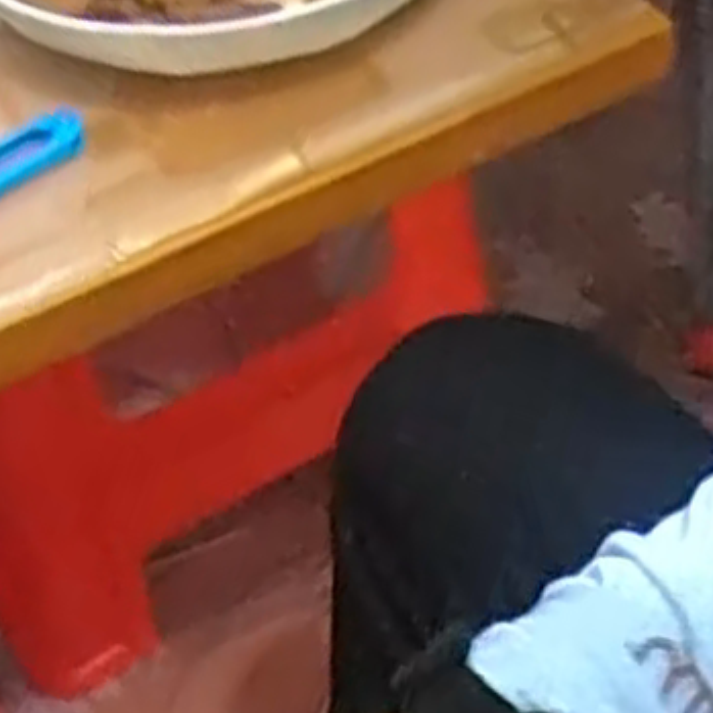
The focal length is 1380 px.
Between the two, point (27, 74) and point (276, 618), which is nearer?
point (27, 74)

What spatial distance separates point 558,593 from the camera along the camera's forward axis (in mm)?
314

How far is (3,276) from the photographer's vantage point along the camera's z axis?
1.423 feet

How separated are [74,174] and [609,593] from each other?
0.25m

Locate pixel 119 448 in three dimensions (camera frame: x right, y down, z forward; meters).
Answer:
(-0.153, 0.059, 0.885)

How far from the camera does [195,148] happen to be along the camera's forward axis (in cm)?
46.7

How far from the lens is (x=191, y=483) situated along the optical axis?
89.4 cm

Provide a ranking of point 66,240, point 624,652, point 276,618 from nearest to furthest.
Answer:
point 624,652 → point 66,240 → point 276,618

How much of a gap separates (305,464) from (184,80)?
445 millimetres

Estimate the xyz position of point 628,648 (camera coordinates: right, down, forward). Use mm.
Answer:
(57, 61, 289)

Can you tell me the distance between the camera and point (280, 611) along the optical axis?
94.2cm

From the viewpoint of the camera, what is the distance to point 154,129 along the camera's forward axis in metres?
0.47

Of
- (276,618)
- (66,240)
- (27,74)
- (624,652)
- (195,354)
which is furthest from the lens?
(276,618)

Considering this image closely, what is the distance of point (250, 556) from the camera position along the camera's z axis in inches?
36.41

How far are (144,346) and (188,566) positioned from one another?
166 millimetres

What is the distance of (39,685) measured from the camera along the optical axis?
93.5 centimetres

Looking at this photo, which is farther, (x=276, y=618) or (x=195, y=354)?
(x=276, y=618)

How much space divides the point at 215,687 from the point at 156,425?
0.664 ft

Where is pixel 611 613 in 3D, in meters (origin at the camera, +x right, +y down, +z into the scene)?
(0.055, 0.055, 0.298)

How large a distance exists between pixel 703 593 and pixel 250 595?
0.67 metres

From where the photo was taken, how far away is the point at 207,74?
475 millimetres

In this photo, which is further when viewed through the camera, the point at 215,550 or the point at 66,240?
the point at 215,550

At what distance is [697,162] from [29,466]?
537 mm
